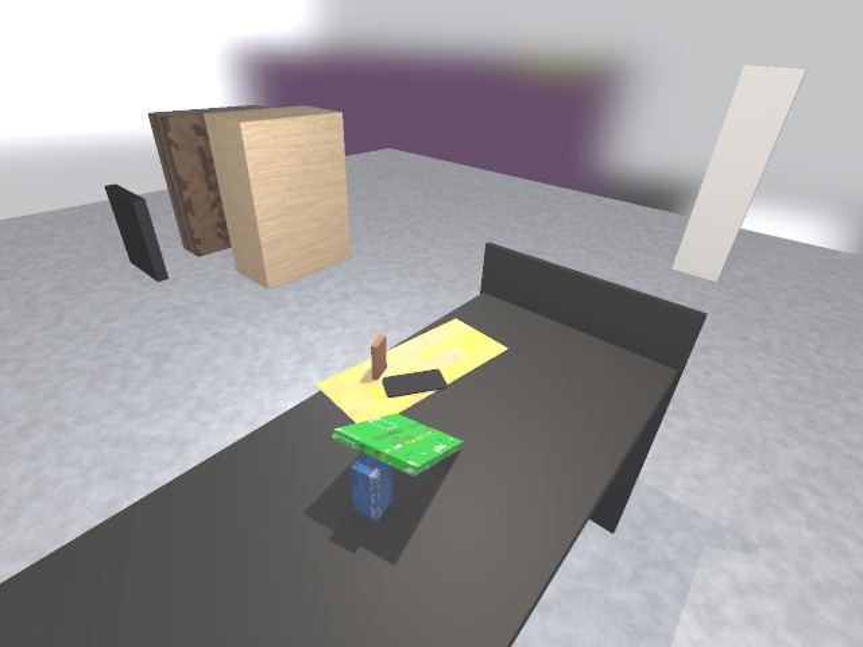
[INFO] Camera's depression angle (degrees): 32°
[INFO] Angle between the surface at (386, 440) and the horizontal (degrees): 32°
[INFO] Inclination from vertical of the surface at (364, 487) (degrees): 0°
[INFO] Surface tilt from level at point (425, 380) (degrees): 0°
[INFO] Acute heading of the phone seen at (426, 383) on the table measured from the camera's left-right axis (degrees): 17°
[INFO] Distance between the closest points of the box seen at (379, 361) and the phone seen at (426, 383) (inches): 0.4 inches
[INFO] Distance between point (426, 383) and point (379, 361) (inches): 4.9 inches
